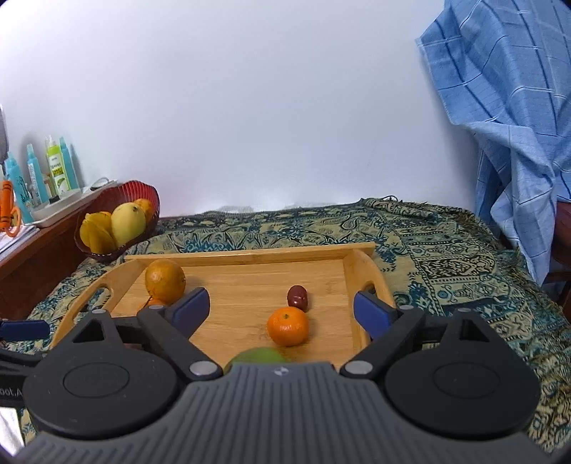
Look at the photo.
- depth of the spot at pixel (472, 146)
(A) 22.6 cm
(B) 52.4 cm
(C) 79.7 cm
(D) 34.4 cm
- (B)
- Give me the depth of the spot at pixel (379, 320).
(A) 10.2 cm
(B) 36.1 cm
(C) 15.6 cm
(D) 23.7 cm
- (A)
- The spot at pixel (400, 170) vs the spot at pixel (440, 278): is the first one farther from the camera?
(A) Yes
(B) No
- (A)
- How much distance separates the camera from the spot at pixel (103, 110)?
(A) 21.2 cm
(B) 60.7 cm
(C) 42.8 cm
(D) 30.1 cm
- (B)
